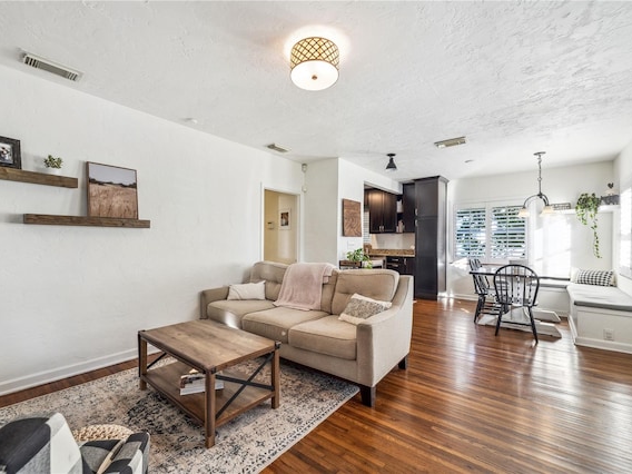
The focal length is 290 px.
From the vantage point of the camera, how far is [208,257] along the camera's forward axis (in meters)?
3.87

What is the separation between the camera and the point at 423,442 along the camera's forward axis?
1.91 metres

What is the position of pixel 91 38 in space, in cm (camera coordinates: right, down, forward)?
(-158, -139, 198)

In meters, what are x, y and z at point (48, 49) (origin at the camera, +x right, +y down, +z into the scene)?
(-2.00, -1.39, 2.08)

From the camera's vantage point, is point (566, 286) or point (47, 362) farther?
point (566, 286)

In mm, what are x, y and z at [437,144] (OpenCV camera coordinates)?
(1708, -1316, 4281)

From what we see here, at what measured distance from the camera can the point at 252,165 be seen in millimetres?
4439

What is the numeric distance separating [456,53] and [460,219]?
5.25 metres

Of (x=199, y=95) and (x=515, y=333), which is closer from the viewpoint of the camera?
(x=199, y=95)

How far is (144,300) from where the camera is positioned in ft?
10.5

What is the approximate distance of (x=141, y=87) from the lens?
263 cm

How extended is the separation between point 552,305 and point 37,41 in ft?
24.2

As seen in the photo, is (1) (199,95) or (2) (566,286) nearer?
(1) (199,95)

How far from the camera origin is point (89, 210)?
2.72m

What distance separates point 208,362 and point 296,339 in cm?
95

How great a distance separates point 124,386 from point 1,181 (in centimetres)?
199

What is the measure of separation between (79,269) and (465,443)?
3450mm

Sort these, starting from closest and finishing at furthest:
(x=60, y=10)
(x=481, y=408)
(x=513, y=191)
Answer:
1. (x=60, y=10)
2. (x=481, y=408)
3. (x=513, y=191)

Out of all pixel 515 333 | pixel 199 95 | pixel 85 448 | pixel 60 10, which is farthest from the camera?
pixel 515 333

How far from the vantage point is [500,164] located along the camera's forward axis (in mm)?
5514

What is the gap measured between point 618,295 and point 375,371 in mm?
4029

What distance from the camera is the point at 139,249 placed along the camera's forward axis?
315cm

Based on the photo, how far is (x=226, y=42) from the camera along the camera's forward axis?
6.75 feet
